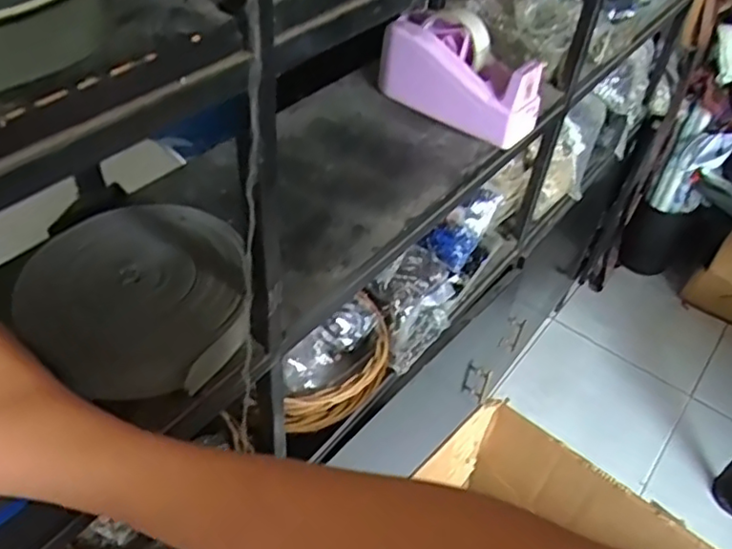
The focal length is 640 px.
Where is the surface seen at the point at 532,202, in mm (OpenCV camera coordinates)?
(268, -116, 1039)

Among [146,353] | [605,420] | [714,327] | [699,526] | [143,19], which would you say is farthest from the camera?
[714,327]

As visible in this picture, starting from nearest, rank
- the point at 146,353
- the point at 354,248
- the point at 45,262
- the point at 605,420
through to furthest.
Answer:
1. the point at 146,353
2. the point at 45,262
3. the point at 354,248
4. the point at 605,420

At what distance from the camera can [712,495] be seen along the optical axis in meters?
1.47

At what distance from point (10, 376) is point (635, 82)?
122.8 cm

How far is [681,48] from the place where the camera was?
4.434ft

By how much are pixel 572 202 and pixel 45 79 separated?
1.02 meters

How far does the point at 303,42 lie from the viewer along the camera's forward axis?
37.3 cm

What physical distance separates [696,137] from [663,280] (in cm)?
48.7

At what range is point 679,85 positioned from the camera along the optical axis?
4.869ft

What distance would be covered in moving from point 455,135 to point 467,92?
1.98 inches

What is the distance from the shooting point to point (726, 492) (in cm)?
143.7

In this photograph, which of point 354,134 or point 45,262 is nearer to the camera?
point 45,262

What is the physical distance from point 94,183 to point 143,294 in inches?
6.36

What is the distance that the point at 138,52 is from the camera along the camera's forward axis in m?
0.30

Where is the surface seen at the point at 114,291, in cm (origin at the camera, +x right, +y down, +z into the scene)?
(-19.5, 1.3, 49.7)

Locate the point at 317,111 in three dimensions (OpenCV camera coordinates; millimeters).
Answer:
(-59, -196, 774)

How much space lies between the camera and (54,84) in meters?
0.28

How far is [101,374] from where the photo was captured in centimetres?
45.8

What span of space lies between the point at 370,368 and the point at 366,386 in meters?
0.03

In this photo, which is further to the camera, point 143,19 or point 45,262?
point 45,262

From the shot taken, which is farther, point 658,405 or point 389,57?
point 658,405

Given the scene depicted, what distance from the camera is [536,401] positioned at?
5.684 ft
